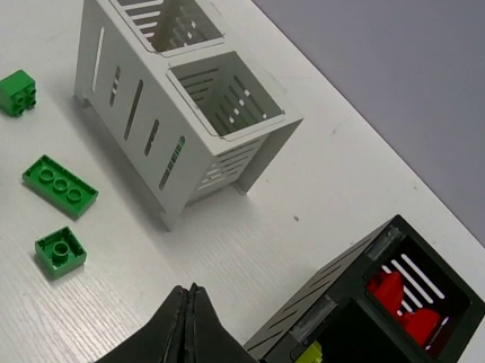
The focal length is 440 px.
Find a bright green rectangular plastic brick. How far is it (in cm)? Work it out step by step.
Pixel: (61, 187)
Edges: (30, 167), (88, 206)
Apparent size = √((88 - 30)² + (206 - 167)²) = 70 px
Physical size ≈ 6.8 cm
Distance from the camera = focal length · physical size / apparent size = 440 · 6.8 / 70 = 42.7 cm
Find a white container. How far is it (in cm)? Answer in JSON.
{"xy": [199, 117], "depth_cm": 34.4}
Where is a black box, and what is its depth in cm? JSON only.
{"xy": [334, 313], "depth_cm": 30.9}
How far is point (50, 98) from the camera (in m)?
0.465
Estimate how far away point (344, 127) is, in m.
0.599
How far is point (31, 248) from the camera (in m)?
0.391
